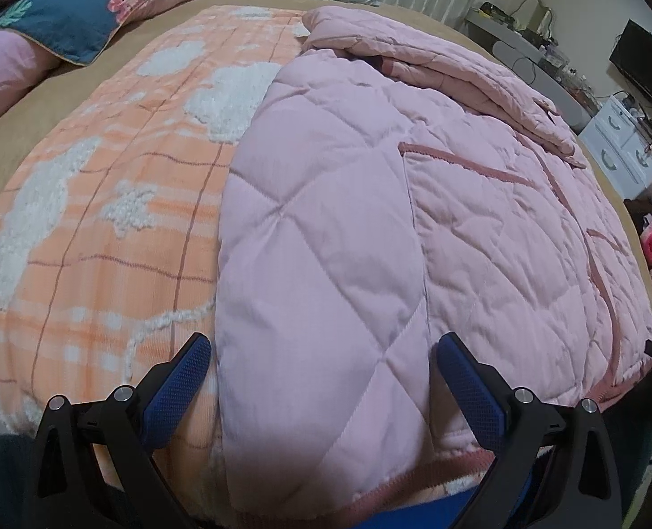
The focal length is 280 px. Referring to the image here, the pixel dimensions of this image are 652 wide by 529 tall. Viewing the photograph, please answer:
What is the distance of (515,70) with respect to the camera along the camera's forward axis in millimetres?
1289

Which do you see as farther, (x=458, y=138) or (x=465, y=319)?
(x=458, y=138)

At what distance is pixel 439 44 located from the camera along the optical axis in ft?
0.870

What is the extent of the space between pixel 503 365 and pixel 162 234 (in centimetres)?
17.6

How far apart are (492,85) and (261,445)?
1.288ft

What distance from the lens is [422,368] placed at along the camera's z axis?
10.3 centimetres

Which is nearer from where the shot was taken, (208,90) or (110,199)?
(110,199)

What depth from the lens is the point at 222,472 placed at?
7.8 centimetres

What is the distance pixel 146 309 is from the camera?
10.2cm

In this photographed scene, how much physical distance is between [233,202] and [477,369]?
0.113 m

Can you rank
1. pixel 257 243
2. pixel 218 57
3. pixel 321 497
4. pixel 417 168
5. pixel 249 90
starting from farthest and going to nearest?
pixel 218 57
pixel 249 90
pixel 417 168
pixel 257 243
pixel 321 497

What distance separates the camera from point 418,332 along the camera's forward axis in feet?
0.354

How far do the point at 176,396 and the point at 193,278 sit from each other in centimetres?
5.9

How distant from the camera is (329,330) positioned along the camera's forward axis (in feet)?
0.289

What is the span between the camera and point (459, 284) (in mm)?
117

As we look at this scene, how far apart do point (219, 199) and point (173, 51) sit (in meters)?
0.338

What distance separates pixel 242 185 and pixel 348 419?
0.100 metres

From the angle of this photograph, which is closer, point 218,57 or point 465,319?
point 465,319

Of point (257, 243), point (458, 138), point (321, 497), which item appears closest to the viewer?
point (321, 497)

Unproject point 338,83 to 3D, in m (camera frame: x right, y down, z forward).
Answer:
(0.010, -0.140, 0.181)

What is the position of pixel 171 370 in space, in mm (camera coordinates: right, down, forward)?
(-52, 36, 77)

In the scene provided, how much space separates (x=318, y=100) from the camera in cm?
15.7

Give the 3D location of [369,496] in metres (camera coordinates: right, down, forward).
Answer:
(0.016, 0.085, 0.073)
